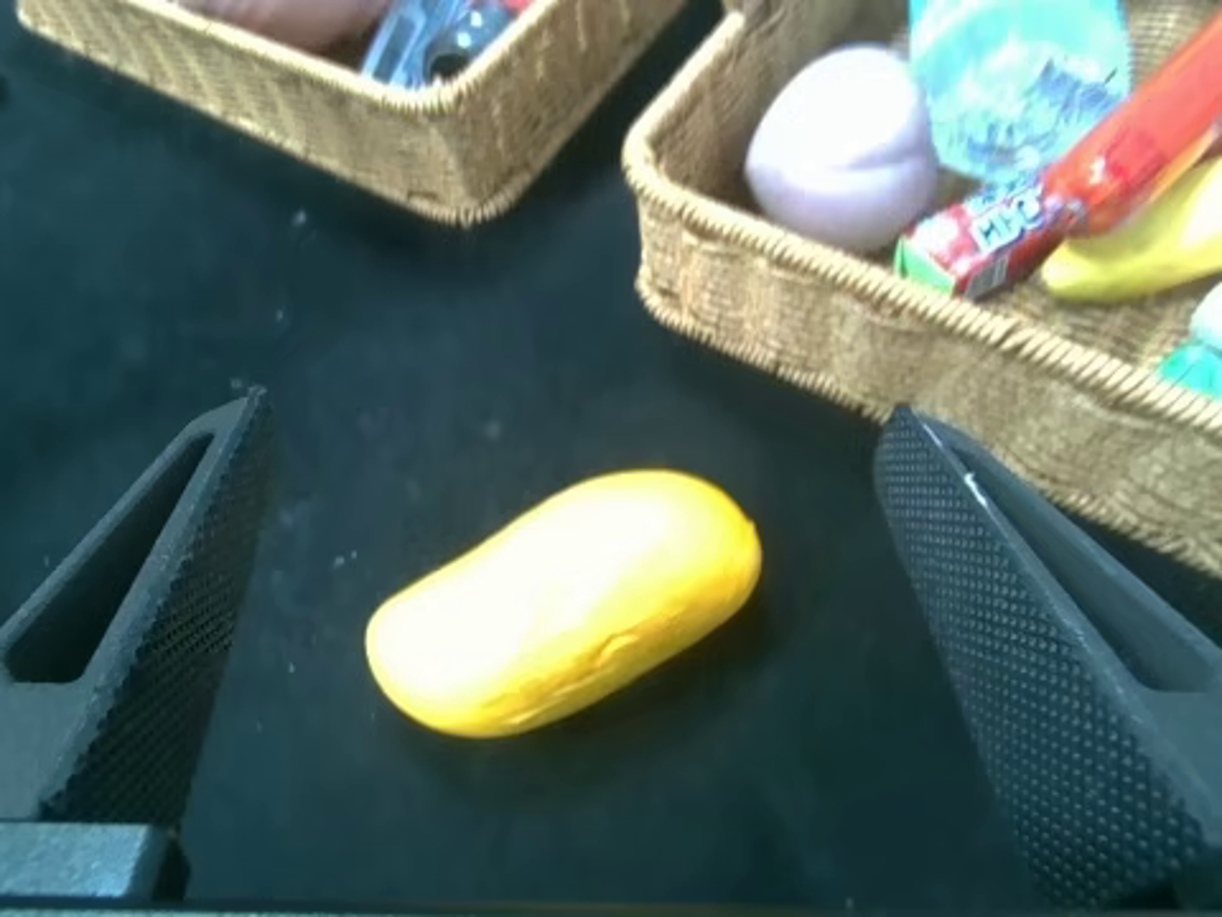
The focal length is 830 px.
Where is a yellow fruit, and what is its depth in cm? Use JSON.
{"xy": [617, 571], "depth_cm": 23.0}
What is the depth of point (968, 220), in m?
0.28
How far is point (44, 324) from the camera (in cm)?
39.0
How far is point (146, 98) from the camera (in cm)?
45.3
